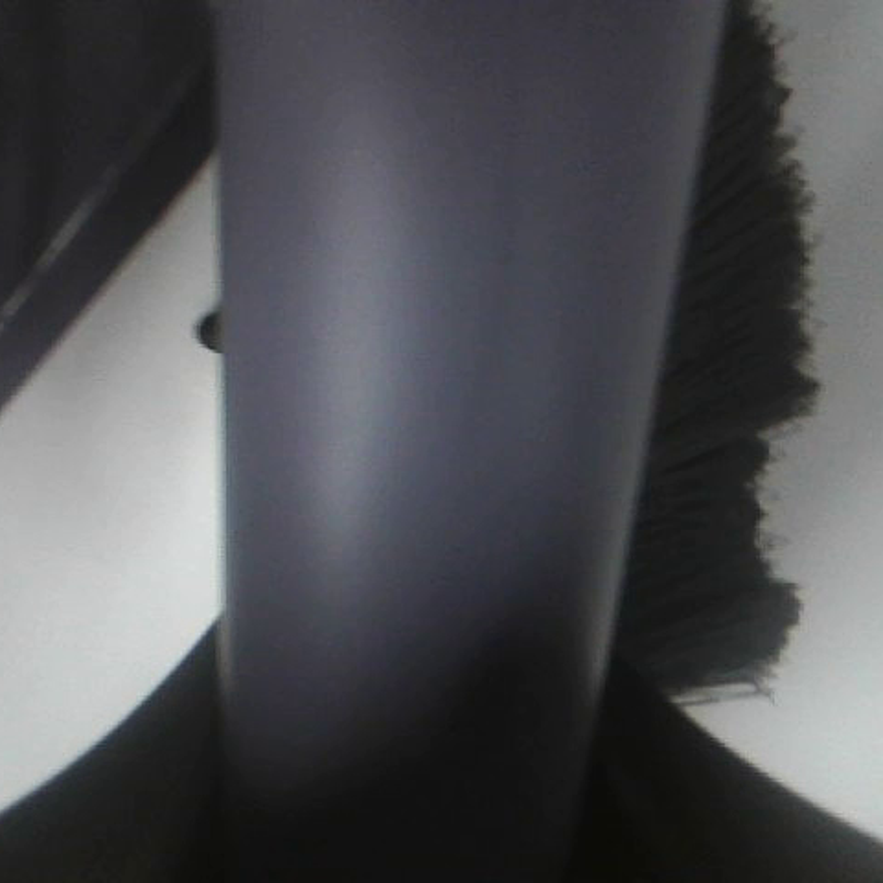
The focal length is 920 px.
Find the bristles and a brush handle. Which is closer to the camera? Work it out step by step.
Bristles: pixel (718, 460), depth ~ 12.9 cm
Brush handle: pixel (444, 403), depth ~ 6.4 cm
Compare the depths: 6.4 < 12.9
Closer to the camera: brush handle
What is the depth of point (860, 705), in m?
0.138
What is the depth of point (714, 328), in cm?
12.3
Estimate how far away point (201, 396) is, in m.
0.145
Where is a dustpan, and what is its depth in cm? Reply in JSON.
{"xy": [2, 240], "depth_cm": 13.9}
